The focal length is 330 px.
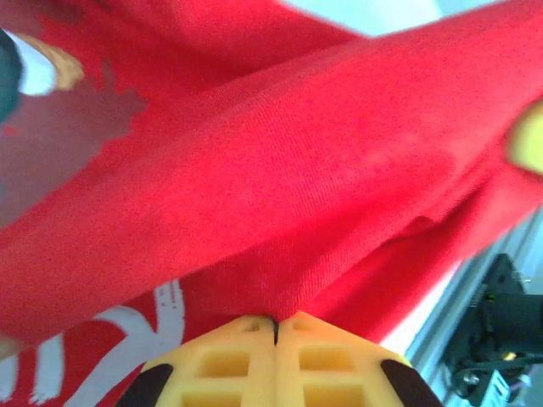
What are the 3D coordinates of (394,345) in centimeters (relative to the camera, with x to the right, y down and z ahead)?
(11.3, 13.1, 30.4)

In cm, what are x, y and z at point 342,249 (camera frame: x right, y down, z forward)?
(1.8, 1.2, 8.3)

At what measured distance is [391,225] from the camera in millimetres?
85

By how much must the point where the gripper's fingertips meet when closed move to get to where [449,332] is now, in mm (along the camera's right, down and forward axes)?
(189, 105, 263)

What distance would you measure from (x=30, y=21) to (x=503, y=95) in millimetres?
231

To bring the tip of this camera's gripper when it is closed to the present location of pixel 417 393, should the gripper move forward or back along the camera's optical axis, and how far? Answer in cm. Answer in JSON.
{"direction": "back", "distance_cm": 3.9}

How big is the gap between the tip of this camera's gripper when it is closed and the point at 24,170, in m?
0.161

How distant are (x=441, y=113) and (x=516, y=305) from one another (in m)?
0.391

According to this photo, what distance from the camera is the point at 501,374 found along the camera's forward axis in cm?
39.4

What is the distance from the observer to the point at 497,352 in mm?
367

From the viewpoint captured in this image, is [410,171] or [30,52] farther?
[30,52]

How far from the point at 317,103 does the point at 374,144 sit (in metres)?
0.016

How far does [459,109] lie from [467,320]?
1.250 feet

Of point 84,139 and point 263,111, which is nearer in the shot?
point 263,111

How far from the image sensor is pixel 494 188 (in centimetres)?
9.8

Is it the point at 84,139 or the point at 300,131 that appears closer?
the point at 300,131

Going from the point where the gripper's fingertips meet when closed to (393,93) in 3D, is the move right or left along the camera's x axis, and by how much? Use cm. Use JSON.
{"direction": "right", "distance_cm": 2.6}

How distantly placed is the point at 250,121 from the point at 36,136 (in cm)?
16.0

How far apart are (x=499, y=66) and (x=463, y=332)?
1.227 feet

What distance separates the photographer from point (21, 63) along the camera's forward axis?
18.0cm

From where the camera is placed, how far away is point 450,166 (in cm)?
8.1

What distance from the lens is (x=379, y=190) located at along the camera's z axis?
8.1cm

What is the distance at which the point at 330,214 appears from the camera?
0.081 metres

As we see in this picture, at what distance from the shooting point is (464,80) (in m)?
0.076

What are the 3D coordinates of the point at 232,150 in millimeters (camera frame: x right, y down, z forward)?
(-9, -12, 77)
